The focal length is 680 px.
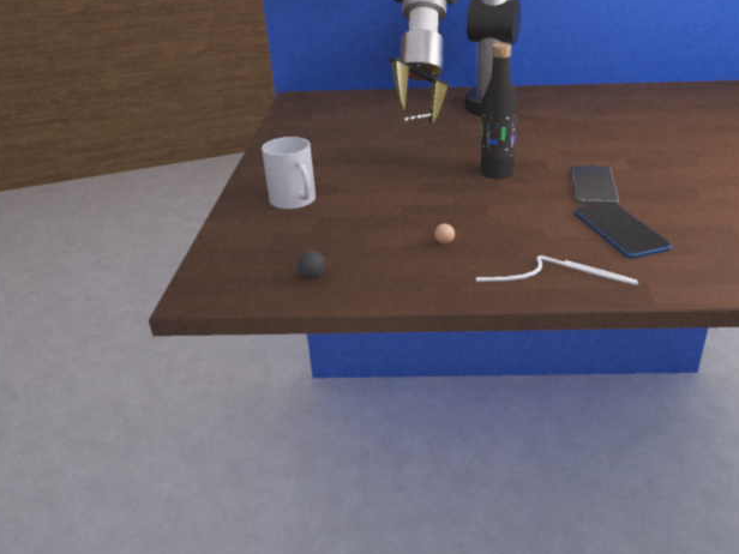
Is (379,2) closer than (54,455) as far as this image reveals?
Yes

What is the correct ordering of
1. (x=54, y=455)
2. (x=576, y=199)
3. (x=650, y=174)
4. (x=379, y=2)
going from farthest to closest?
(x=54, y=455) → (x=379, y=2) → (x=650, y=174) → (x=576, y=199)

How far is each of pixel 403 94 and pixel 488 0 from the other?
0.510 meters

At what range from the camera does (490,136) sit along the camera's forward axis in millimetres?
1175

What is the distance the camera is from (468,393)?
83.27 inches

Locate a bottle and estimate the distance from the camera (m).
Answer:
[499,118], 1.151 m

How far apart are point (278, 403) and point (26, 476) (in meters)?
0.705

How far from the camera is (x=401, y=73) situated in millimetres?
1020

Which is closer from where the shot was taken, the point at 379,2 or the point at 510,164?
the point at 510,164

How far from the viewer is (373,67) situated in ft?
5.473

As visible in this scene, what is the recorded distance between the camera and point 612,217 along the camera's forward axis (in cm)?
105.2

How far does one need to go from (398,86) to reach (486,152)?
252 millimetres

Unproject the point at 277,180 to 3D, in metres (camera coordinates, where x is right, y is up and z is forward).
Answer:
(-0.151, 0.160, 1.135)

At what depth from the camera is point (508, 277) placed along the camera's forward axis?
0.932 meters

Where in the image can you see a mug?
[289,172]

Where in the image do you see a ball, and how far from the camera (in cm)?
(311, 264), 94.3 cm

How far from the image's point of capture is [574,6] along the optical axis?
1.556 metres

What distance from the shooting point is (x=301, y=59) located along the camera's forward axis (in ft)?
5.477

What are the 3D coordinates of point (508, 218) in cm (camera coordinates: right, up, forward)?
(22.3, 9.3, 108.5)

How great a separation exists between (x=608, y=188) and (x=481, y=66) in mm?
476
